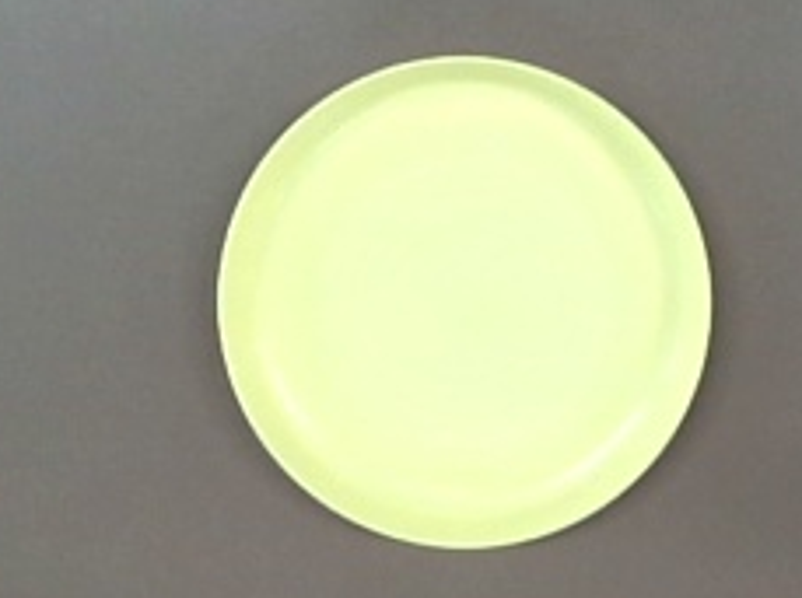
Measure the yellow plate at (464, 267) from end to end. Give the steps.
Real size ~ 18.6 cm
Edges: (218, 302), (709, 302)
Size in pixels = 709 - 218 = 491 px
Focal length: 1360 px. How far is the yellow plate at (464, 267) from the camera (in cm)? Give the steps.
Distance from the camera = focal length * real size / size in pixels = 1360 * 18.6 / 491 = 51.5 cm
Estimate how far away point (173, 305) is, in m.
0.532
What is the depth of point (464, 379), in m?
0.531
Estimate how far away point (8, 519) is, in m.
0.555
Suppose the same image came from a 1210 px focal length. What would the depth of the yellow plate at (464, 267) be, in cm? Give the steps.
Distance from the camera = focal length * real size / size in pixels = 1210 * 18.6 / 491 = 45.8 cm
